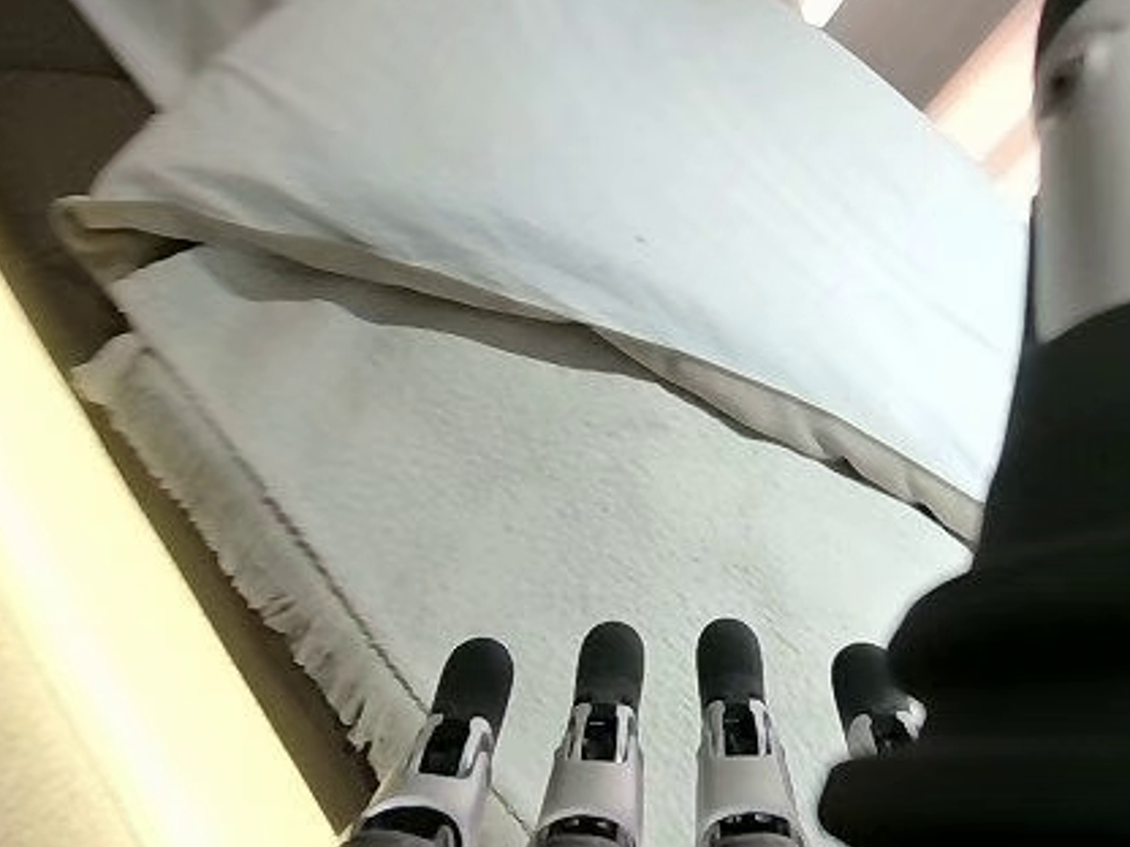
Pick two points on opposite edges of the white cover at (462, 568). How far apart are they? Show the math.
Actual size ≈ 27.1 cm
Opposite edges: (366, 744), (590, 334)
Size in the image = √((590 - 366)² + (744 - 334)²) = 467 px
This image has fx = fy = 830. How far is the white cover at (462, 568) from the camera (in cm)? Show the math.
Depth = focal length × actual size / size in the image = 830 × 27.1 / 467 = 48.2 cm
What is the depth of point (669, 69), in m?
0.710
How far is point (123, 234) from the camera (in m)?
0.531
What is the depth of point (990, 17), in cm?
275.7
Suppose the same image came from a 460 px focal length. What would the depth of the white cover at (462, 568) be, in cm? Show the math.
Depth = focal length × actual size / size in the image = 460 × 27.1 / 467 = 26.7 cm
